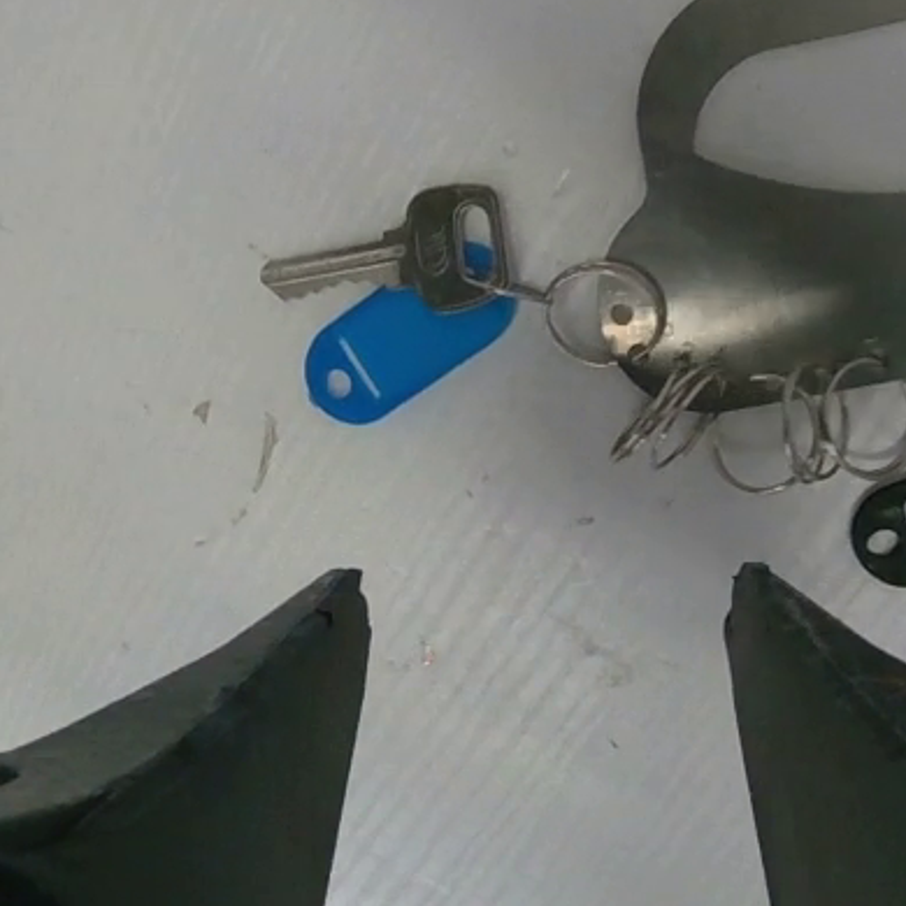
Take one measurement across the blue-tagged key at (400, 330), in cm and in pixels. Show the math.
True span ~ 2.2 cm
Edge pixels: (376, 294), (434, 381)
Span in pixels = sqrt((434 - 376)**2 + (381 - 294)**2) = 105 px
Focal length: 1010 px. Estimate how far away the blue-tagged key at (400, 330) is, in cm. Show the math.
Depth = focal length * true span / span in pixels = 1010 * 2.2 / 105 = 21.2 cm
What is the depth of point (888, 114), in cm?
18.8
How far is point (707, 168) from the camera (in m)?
0.195
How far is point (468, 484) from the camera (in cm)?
21.5
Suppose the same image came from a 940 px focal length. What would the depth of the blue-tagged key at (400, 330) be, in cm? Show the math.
Depth = focal length * true span / span in pixels = 940 * 2.2 / 105 = 19.7 cm
